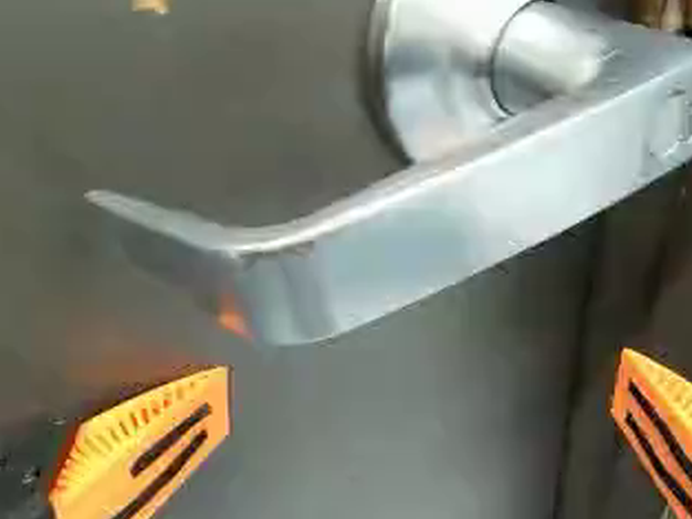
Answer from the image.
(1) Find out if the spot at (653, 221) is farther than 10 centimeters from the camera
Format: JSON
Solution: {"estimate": true}
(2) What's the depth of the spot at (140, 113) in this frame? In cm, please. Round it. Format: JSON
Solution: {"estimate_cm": 13}
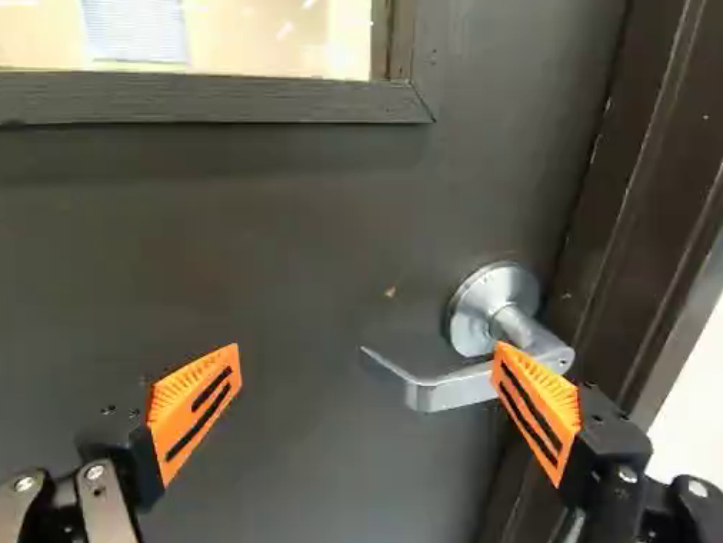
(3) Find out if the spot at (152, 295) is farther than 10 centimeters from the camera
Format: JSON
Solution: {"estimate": true}
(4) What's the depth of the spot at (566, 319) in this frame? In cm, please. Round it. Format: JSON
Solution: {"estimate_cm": 29}
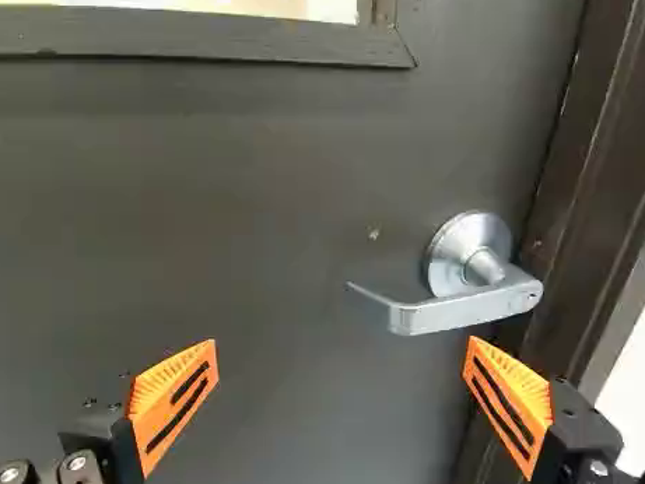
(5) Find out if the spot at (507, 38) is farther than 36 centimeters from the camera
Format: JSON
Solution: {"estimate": false}
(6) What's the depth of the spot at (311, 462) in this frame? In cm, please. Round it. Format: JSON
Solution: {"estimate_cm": 33}
